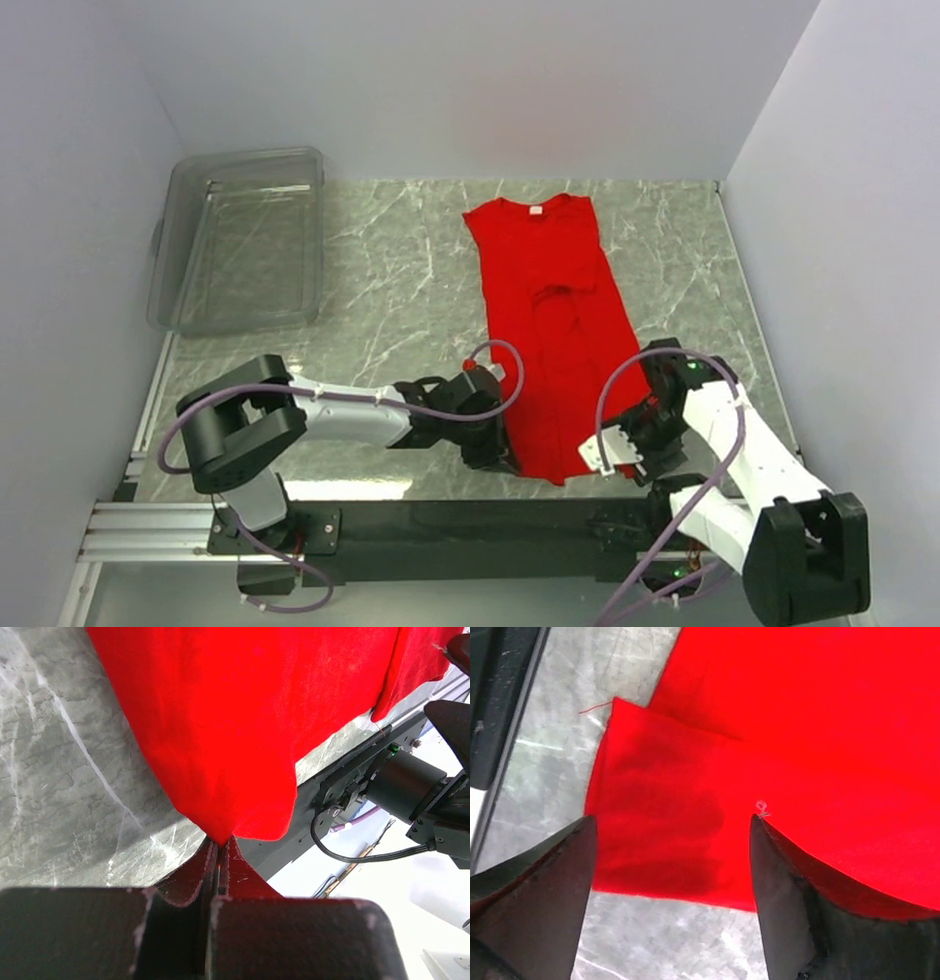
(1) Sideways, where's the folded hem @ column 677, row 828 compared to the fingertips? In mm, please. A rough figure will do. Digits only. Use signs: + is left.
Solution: -2
